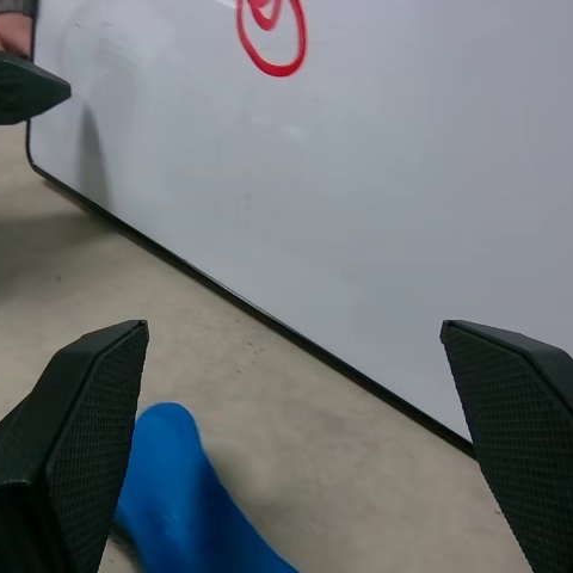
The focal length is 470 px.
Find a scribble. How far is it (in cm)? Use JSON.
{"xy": [275, 36], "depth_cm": 16.9}
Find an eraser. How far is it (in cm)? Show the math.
Pixel: (182, 490)
Opposite edges: (137, 547), (224, 488)
Span in the image = √((224 − 137)² + (547 − 488)²) = 105 px
Physical span ≈ 2.6 cm
Distance = focal length × physical span ÷ span in the image = 470 × 2.6 ÷ 105 = 11.6 cm
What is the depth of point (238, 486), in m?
0.149
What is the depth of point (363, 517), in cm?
14.6
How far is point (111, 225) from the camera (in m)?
0.262
